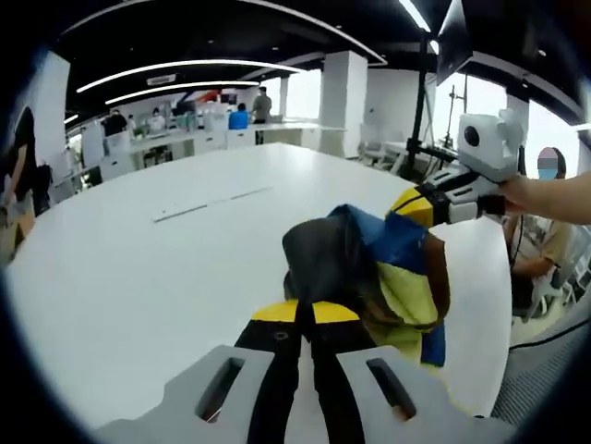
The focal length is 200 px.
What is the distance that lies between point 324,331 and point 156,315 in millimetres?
194

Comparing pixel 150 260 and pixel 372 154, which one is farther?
pixel 372 154

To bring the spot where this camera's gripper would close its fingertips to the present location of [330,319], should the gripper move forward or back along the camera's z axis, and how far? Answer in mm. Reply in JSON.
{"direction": "back", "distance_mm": 36}

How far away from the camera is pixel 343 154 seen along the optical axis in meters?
3.798

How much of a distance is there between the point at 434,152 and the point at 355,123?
3711 mm

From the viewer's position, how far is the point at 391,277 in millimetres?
147

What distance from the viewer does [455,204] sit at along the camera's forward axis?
0.146 m

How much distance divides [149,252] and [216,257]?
0.412 feet

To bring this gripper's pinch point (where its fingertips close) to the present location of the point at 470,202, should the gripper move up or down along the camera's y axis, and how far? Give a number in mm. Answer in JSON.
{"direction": "up", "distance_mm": 67}

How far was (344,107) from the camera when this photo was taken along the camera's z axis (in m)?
3.485

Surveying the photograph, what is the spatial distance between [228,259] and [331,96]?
435.1 cm

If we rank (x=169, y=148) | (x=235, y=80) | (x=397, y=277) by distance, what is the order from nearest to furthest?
(x=397, y=277) < (x=169, y=148) < (x=235, y=80)

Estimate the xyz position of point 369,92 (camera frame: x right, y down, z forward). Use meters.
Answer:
(1.627, -3.098, 3.898)

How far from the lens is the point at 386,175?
26.14 inches

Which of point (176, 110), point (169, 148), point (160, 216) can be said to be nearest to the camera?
point (160, 216)

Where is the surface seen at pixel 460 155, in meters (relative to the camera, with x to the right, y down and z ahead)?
(0.191, -0.077, 0.173)

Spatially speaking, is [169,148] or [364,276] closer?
[364,276]

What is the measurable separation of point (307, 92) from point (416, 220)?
18.060ft

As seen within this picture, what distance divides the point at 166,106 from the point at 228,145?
14.130 feet

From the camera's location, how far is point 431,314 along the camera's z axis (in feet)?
0.403

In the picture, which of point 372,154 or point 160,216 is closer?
point 160,216

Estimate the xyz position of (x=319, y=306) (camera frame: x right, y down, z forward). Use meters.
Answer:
(0.009, 0.049, 0.103)

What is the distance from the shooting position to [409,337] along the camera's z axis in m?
0.132

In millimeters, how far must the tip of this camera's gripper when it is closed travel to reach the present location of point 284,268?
120

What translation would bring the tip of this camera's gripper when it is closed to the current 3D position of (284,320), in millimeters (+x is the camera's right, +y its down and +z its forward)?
(-7, 0, -36)

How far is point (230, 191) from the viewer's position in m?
0.454

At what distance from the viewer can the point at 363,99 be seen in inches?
143.59
